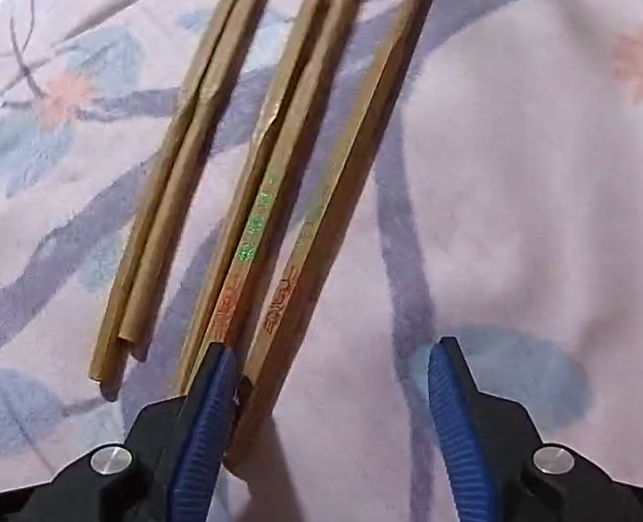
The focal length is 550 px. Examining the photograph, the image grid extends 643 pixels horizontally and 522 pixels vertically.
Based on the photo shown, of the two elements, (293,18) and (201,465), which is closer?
(201,465)

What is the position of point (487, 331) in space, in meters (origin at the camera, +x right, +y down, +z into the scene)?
(0.040, 0.017, 0.127)

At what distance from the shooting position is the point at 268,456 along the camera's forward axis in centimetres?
12.4

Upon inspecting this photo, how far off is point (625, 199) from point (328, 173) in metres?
0.083

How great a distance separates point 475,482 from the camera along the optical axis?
0.078 meters

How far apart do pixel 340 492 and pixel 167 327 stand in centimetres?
6.0

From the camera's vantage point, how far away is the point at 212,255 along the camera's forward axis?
0.144 metres

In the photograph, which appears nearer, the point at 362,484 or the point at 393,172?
the point at 362,484

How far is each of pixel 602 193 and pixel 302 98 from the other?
0.295ft

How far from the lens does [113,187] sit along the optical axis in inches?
6.12

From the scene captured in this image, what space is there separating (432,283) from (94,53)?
0.470ft

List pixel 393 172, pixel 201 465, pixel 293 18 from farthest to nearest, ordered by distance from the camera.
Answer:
pixel 293 18 → pixel 393 172 → pixel 201 465

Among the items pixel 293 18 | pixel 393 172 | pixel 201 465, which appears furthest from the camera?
pixel 293 18

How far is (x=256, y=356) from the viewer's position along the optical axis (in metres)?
0.132

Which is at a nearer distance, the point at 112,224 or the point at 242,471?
the point at 242,471

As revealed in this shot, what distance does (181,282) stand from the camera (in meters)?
0.142

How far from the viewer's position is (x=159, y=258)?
0.143m

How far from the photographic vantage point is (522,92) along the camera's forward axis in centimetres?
14.9

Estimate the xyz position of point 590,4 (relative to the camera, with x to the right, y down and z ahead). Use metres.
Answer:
(0.093, -0.087, 0.157)

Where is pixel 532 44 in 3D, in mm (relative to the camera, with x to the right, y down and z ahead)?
(67, -68, 154)

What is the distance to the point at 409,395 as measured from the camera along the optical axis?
0.125 meters

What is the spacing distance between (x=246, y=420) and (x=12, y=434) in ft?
0.230
